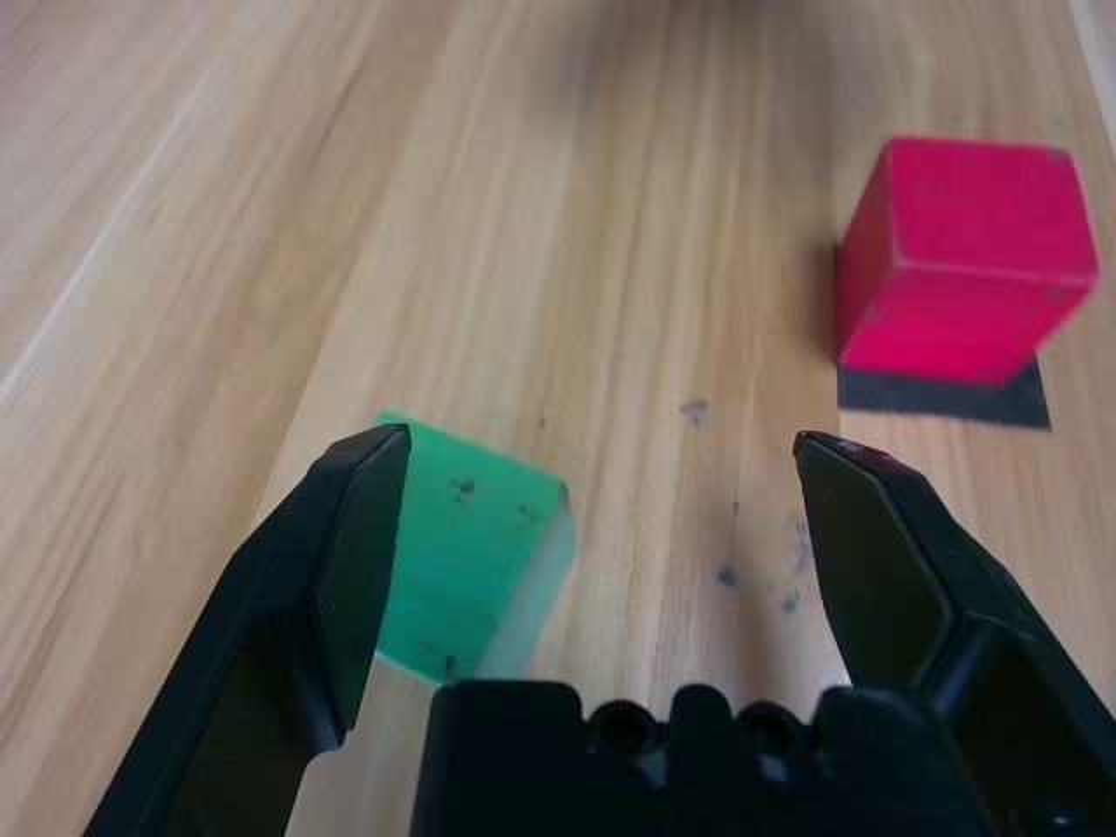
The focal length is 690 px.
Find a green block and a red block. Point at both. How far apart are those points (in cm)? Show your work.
Green block: at (485, 523), depth ≈ 11.8 cm
Red block: at (966, 257), depth ≈ 13.8 cm
Gap in the image plane ≈ 10.8 cm
Depth gap = 13.8 - 11.8 = 2.0 cm
Distance = sqrt(gap in the image plane^2 + depth gap^2) = sqrt(10.8^2 + 2.0^2) = 11.0 cm
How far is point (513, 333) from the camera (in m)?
0.187
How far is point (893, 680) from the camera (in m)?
0.087
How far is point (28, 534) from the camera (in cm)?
16.9
